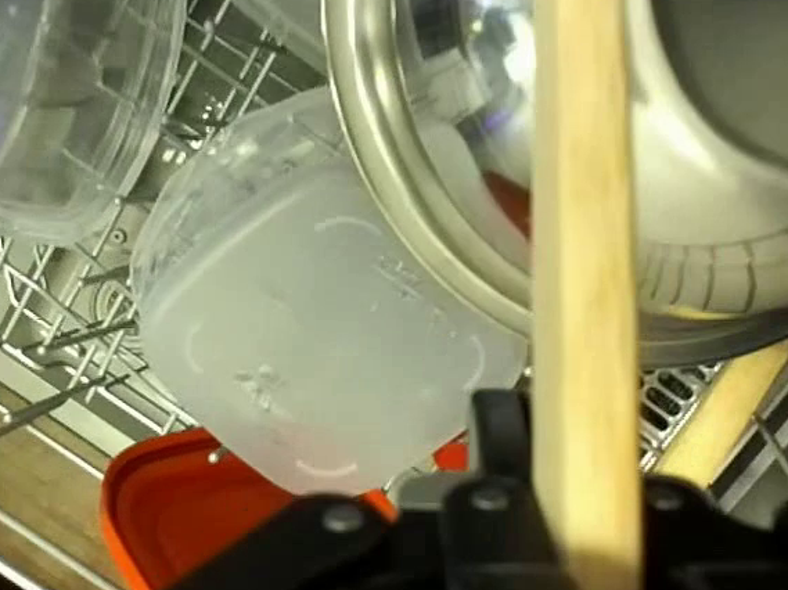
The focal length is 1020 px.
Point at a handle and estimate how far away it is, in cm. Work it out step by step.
Position in the image: (585, 187)
Edge pixels: (531, 274), (634, 273)
Apparent span = √((634 - 531)² + (274 - 273)²) = 103 px
Real span ≈ 1.3 cm
Depth = focal length · real span / apparent span = 1020 · 1.3 / 103 = 12.9 cm
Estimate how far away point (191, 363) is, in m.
0.427
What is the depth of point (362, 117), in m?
0.374
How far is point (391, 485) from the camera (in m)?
0.477
